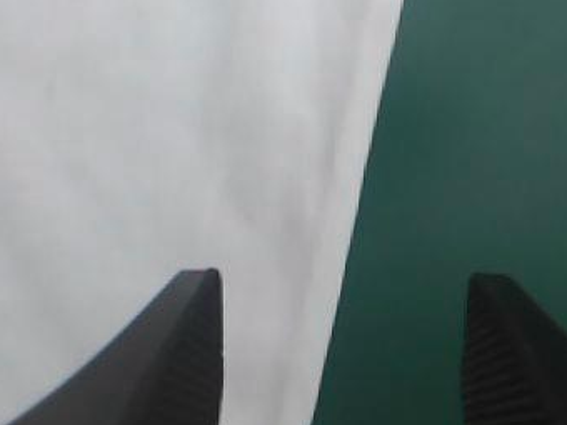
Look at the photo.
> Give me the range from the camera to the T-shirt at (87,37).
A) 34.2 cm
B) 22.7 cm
B) 22.7 cm
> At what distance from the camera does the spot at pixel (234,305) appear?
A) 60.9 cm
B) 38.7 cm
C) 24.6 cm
C) 24.6 cm
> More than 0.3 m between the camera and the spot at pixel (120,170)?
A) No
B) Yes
A) No
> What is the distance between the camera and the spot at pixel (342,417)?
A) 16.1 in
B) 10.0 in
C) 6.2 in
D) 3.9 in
B) 10.0 in
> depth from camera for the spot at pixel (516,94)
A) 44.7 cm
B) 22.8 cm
B) 22.8 cm
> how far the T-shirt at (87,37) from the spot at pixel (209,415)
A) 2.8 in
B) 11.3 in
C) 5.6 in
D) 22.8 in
C) 5.6 in
